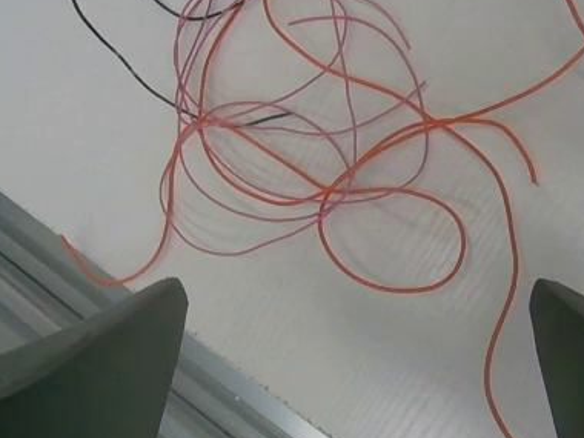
Camera distance of the spot at [263, 248]? Roughly 289 millimetres from the viewpoint.
Tell me how far into the scene the spot at [109, 231] sits, measured from the camera. It's 321 millimetres away.
What is the direct line distance between the spot at [171, 2] and the spot at [33, 332]? The distance is about 188 millimetres.
how far is the spot at [215, 237] from the spot at [263, 248] in real life About 26 millimetres apart.
how much behind the spot at [352, 423] is the spot at [171, 2] 55 millimetres.
Measure the spot at [391, 122] to the spot at [109, 231], straight line. It's about 155 millimetres.
